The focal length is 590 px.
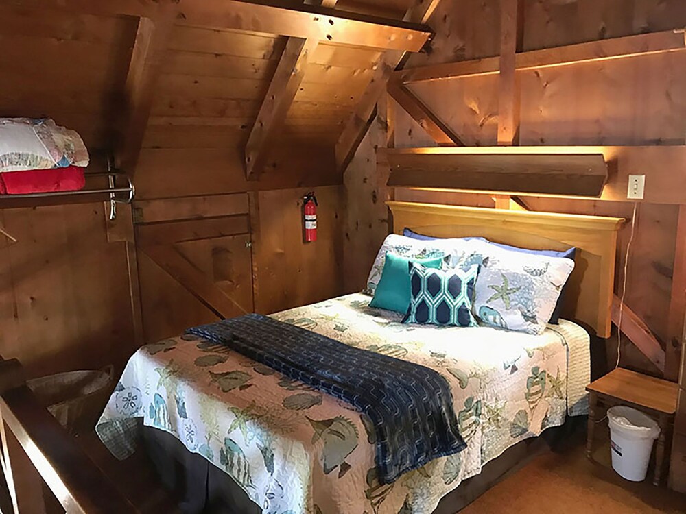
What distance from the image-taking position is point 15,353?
3215 millimetres

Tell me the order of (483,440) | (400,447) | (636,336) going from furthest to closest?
(636,336)
(483,440)
(400,447)

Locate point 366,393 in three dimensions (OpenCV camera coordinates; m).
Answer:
(0.09, 0.51, 2.22)

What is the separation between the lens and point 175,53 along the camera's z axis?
303 cm

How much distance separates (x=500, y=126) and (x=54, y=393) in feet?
9.51

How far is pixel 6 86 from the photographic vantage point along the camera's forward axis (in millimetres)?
2826

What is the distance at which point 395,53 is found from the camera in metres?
3.83

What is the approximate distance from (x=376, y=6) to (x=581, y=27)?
1.13 m

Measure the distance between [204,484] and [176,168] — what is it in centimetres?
201

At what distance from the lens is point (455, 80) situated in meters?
3.66

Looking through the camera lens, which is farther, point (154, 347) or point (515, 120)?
point (515, 120)

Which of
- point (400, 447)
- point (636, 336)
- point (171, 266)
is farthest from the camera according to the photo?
point (171, 266)

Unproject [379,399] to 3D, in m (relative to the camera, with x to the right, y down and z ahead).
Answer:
(0.13, 0.53, 2.19)

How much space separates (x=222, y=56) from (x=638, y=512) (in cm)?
296

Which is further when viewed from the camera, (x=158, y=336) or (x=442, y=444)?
(x=158, y=336)

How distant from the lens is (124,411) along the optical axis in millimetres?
2719

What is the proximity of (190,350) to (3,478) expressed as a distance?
2.89 feet

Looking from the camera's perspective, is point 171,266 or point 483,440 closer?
point 483,440

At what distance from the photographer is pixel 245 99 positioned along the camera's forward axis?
11.8 feet

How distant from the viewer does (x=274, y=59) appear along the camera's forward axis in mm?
3383

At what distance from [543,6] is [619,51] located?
1.72ft

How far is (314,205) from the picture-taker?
4391mm

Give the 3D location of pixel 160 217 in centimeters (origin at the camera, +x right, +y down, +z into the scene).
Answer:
(-114, -25, 368)
